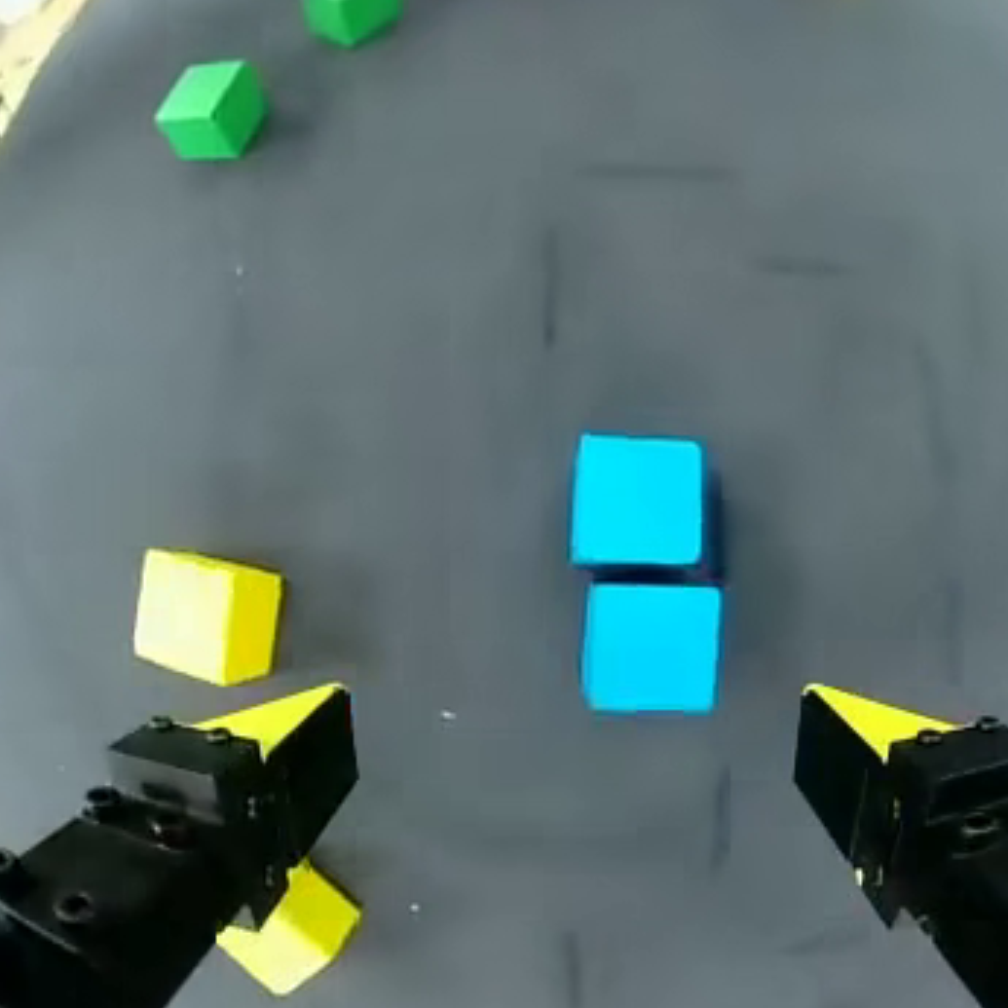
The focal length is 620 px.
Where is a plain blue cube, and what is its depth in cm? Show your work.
Position in the image: (653, 638)
Edges: (586, 646), (717, 652)
Size in the image = √((717 − 586)² + (652 − 646)²) = 131 px
Real size ≈ 3.1 cm
Depth = focal length × real size / size in the image = 620 × 3.1 / 131 = 14.7 cm
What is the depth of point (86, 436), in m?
0.166
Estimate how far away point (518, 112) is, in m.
0.198
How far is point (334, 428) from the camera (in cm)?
17.3
